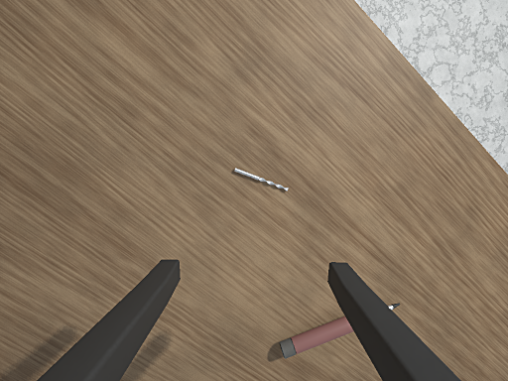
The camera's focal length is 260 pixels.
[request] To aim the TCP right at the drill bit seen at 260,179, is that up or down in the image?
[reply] Up
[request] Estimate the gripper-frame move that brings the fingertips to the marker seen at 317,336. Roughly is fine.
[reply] 2 inches to the right, 5 inches down and 3 inches forward
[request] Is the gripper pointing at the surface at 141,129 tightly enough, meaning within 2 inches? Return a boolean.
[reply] False
